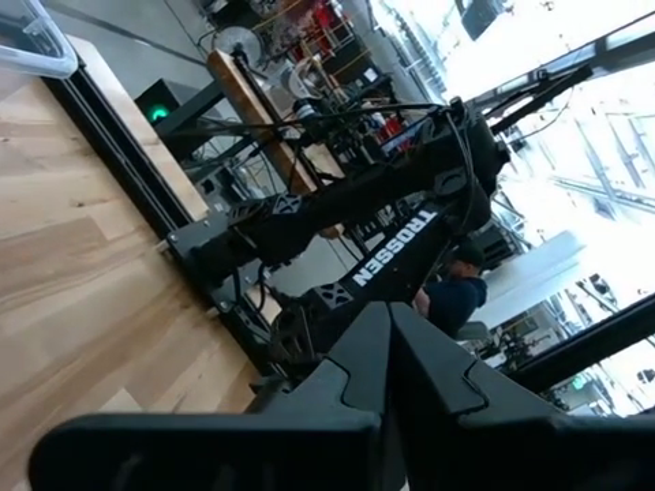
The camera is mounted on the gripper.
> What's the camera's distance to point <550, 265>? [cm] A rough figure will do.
Approximately 488 centimetres.
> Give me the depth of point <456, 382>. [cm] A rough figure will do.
Close to 7 centimetres.
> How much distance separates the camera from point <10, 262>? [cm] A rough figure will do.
The depth is 39 centimetres.
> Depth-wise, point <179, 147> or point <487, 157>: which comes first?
The nearer one is point <487, 157>.
